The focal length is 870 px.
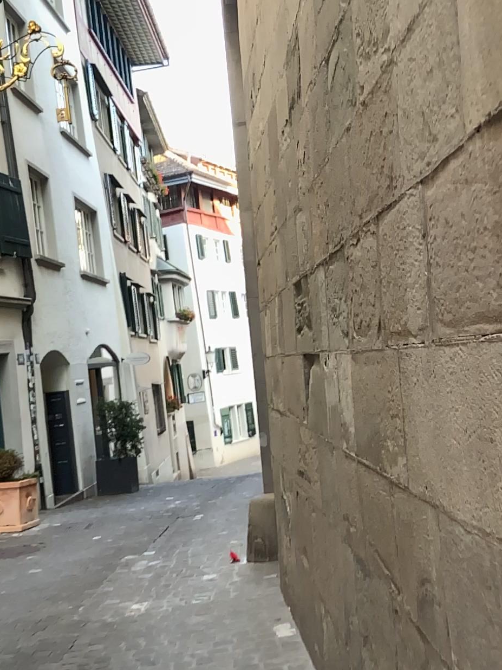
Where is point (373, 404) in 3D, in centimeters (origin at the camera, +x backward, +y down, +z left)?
(-210, 17, -30)

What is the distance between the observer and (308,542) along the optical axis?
367 cm

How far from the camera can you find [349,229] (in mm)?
2279

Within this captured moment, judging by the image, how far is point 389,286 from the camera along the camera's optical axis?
1.84 meters

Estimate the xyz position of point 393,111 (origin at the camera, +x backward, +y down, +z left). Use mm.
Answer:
(-1720, -448, -287)

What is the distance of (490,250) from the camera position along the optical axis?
121cm

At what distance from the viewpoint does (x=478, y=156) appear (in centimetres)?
123

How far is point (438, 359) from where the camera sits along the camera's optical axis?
150 centimetres

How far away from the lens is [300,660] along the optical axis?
12.6 ft

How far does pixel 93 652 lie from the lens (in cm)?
442

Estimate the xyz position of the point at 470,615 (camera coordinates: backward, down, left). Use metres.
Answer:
(-1.44, 0.47, -0.37)

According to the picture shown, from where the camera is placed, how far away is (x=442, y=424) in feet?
4.93
